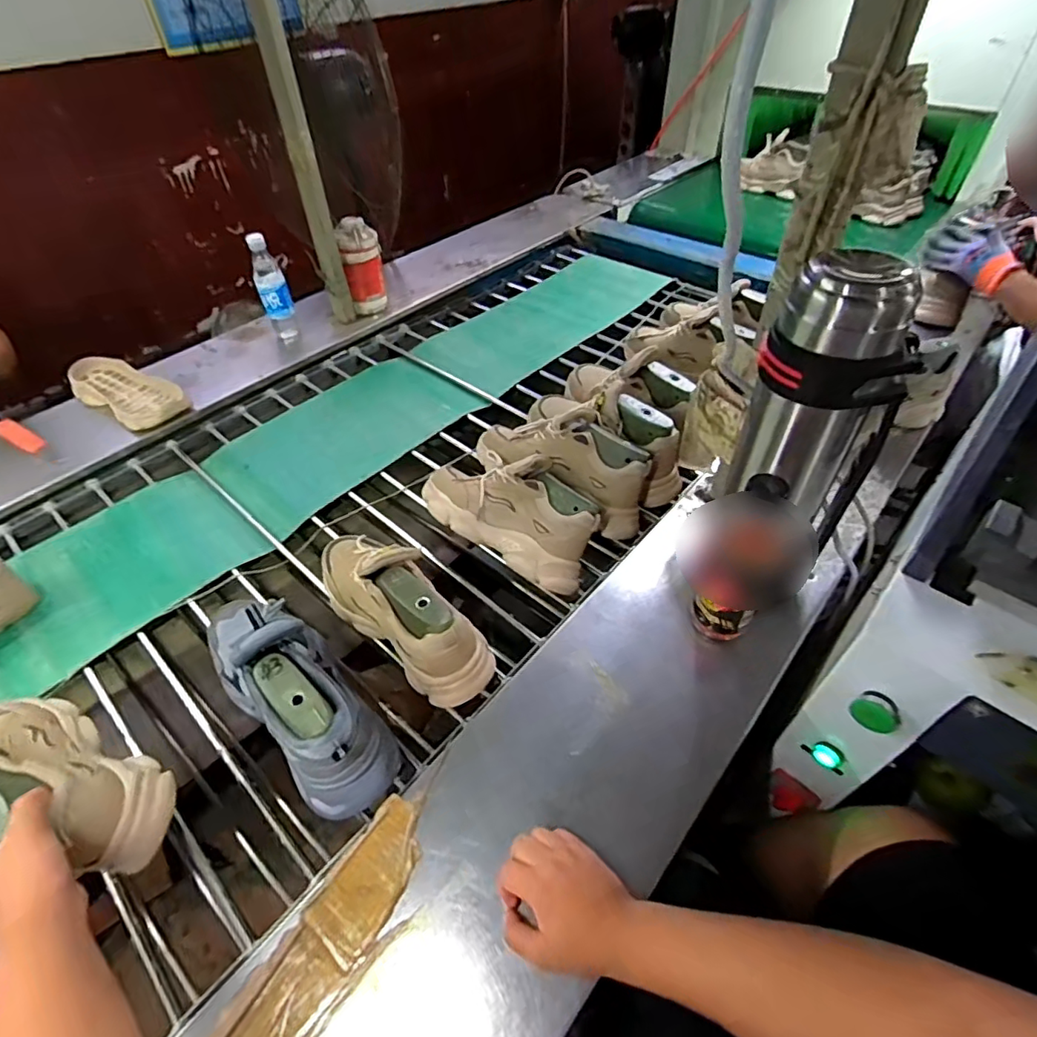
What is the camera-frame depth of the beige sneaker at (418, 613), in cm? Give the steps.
Edges: (333, 539), (486, 687)
Physical size across the line of sight ≈ 26.4 cm
Apparent size = √((486 − 333)² + (687 − 539)²) = 213 px
Focal length ≈ 550 px
Distance = focal length × physical size / apparent size = 550 × 26.4 / 213 = 68.2 cm
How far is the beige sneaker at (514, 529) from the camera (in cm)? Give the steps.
Edges: (423, 484), (579, 588)
Physical size across the line of sight ≈ 28.0 cm
Apparent size = √((579 − 423)² + (588 − 484)²) = 187 px
Distance = focal length × physical size / apparent size = 550 × 28.0 / 187 = 82.4 cm
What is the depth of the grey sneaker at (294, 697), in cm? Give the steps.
Edges: (229, 602), (376, 805)
Physical size across the line of sight ≈ 27.4 cm
Apparent size = √((376 − 229)² + (805 − 602)²) = 251 px
Distance = focal length × physical size / apparent size = 550 × 27.4 / 251 = 60.0 cm
